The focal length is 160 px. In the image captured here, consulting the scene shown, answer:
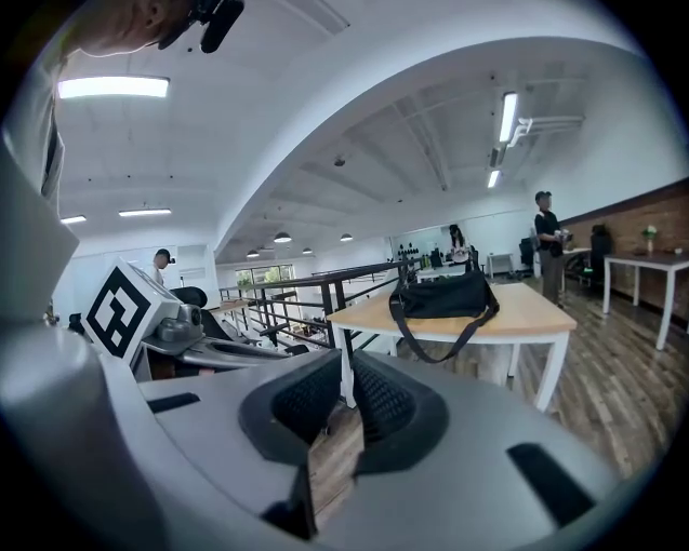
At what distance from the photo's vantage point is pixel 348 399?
102.8 centimetres

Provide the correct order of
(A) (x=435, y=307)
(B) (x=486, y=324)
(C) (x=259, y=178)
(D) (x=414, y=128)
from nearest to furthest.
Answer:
(B) (x=486, y=324)
(A) (x=435, y=307)
(C) (x=259, y=178)
(D) (x=414, y=128)

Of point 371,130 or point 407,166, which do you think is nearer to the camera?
point 371,130

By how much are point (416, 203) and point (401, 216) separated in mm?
827

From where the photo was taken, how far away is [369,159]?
3.50m

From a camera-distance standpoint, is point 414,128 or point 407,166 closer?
point 414,128

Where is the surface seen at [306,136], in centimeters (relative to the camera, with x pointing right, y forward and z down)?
(-30.7, 104.1, -110.6)

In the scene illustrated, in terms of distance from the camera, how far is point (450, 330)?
1.780ft

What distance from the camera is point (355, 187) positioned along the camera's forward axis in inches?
193.27

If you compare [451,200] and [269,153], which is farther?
[451,200]

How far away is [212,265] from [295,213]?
3271 mm

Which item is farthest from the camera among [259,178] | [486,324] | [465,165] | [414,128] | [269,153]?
[465,165]

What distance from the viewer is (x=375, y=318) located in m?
0.87

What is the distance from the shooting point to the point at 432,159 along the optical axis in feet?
10.49

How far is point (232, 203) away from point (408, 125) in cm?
350.6

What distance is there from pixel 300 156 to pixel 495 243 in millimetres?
6173

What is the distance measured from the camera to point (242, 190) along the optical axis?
2058 millimetres

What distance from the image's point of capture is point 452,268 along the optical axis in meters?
2.60

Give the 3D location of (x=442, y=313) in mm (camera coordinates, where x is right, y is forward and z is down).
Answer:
(432, 644, 171)

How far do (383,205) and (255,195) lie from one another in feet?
19.89

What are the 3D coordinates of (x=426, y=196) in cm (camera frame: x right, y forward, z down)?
(322.0, 558.1, -310.9)

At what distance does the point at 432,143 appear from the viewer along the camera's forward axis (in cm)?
258.8

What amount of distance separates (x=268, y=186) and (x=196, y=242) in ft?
12.01
